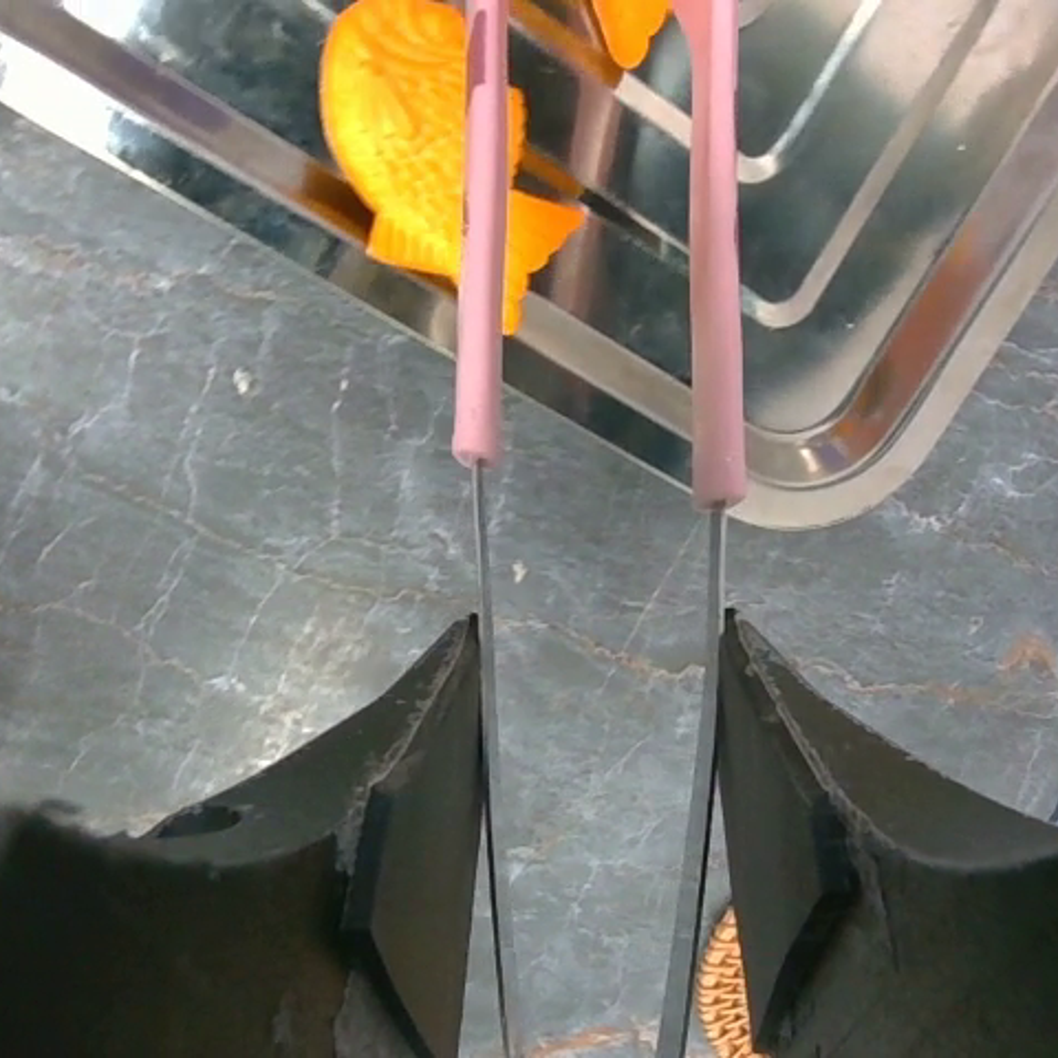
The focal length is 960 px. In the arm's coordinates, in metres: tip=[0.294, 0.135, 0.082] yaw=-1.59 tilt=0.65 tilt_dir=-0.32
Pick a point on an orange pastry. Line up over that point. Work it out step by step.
Orange pastry: pixel (375, 71)
Going straight down, the gripper lands at: (536, 518)
Error right in the image ≈ -0.030 m
Error up in the image ≈ 0.089 m
Image right, in the arm's axes = (cos(yaw), sin(yaw)) = (cos(-1.59), sin(-1.59)) = (-0.019, -1.000)
Image up, in the arm's axes = (-sin(yaw), cos(yaw)) = (1.000, -0.019)
Move = error right × image right + error up × image up = -0.030 × (-0.019, -1.000) + 0.089 × (1.000, -0.019) = (0.090, 0.028) m
Target = tip + move = (0.294, 0.135) + (0.090, 0.028) = (0.384, 0.163) m
Distance to move = √(0.090² + 0.028²) = 0.094 m
Lined up before moving (within 0.02 m)? 0.094 ≥ 0.02, so no
